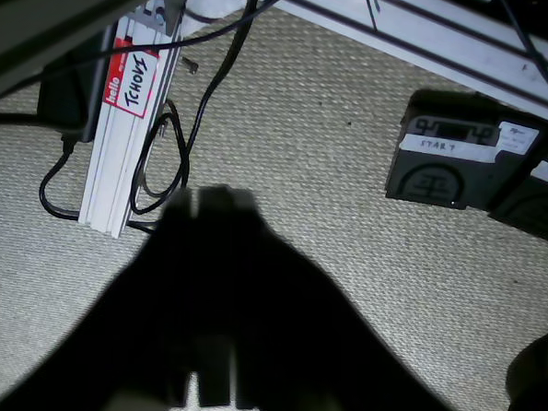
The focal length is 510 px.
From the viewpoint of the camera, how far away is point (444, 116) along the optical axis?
566mm

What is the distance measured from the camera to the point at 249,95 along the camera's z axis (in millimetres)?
620

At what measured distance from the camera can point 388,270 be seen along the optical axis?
0.73 m

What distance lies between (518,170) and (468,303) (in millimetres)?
243

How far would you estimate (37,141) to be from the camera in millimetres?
697

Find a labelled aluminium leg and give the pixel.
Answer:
(125, 126)

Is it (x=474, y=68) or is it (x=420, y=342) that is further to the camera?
(x=420, y=342)

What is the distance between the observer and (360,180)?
26.06 inches

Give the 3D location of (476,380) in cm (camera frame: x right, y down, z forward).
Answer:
(32.5, 28.3, 82.7)

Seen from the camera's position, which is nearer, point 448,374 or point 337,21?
point 337,21

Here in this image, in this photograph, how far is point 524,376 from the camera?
756 mm

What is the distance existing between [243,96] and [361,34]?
0.570ft

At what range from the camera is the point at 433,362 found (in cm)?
81.9

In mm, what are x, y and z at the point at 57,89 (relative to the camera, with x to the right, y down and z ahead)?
(-261, -139, 599)

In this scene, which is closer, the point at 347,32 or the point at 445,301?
the point at 347,32

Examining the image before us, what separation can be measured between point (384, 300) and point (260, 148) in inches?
11.87

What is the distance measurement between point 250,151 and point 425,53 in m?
0.24

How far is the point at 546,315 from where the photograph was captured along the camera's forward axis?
2.428ft
